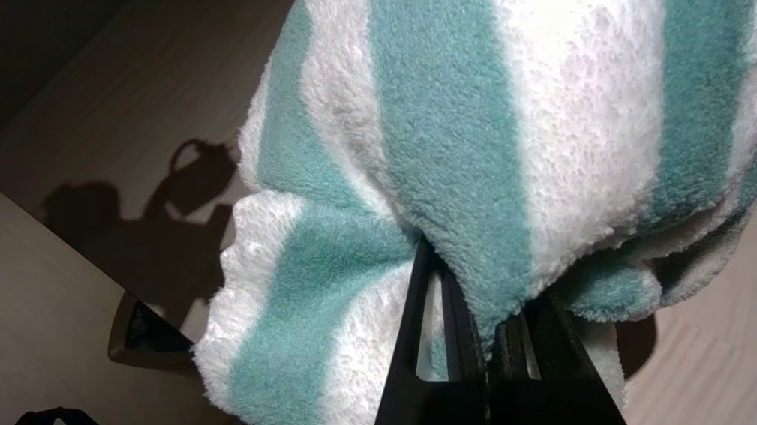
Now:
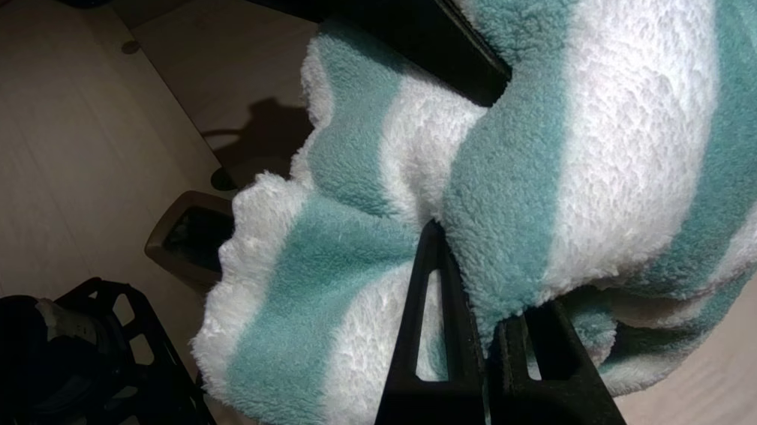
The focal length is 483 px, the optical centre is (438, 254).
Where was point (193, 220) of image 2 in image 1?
[145, 313]
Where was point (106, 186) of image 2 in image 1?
[62, 307]
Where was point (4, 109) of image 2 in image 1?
out of view
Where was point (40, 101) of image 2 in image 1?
out of view
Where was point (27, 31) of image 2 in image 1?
out of view
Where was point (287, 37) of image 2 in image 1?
[116, 116]
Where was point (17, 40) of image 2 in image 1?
out of view
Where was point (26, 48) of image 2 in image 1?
out of view
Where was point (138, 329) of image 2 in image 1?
out of view
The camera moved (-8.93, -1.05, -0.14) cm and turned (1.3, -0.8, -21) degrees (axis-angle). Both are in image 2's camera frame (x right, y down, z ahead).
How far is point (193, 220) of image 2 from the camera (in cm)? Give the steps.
In image 1: (145, 313)
Lens distortion: small
Without the rotation = (145, 313) rotated by (-1.3, 0.8, 21) degrees = (150, 216)
Shift in x = 150 - 193 = -43 px
Pixels from centre = 150 - 438 = -288 px
Depth = (focal length * move right - pixels from centre * move ahead) / shift = (483 * (-8.93) - (-288) * (-0.14)) / (-43) = (-4313.19 - 40.32) / (-43) = -4353.51 / (-43) = 101.2 cm
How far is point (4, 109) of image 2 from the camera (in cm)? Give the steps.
In image 1: out of view, so can't triangulate
Depth by eye ≈ 154.0 cm
